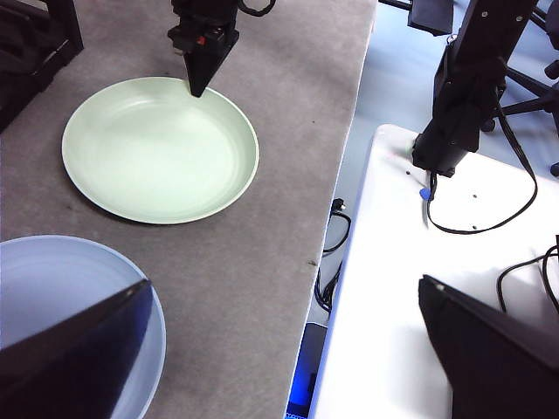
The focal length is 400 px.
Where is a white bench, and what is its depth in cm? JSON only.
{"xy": [384, 288], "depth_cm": 42.7}
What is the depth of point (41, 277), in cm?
34.7
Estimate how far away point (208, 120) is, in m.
0.487
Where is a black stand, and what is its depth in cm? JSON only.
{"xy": [454, 105], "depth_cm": 44.2}
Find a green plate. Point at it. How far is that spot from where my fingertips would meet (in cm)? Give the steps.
Where the fingertips would meet: pixel (286, 290), depth ≈ 13.3 cm
Green plate: pixel (157, 148), depth ≈ 45.1 cm
Forward = object depth − fingertip depth = 45.1 − 13.3 = 31.8 cm
Right of the fingertips ≈ -14.6 cm
Down from the fingertips ≈ -9.7 cm
Distance = √(forward² + right² + down²) = √(31.8² + (-14.6)² + (-9.7)²) = 36.3 cm
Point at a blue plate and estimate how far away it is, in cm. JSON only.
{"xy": [53, 288], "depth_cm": 34.6}
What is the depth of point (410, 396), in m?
0.375
